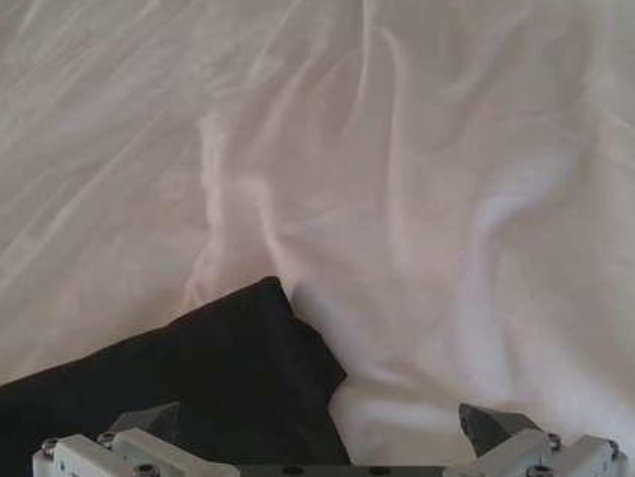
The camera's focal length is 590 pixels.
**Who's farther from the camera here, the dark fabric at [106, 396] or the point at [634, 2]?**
I think the point at [634, 2].

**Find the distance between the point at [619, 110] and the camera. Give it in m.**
0.368 meters, roughly.

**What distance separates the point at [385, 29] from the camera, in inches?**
Maybe 20.4 inches.

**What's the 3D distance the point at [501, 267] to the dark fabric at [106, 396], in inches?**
About 8.8 inches apart.

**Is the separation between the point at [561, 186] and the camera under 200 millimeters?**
Nope

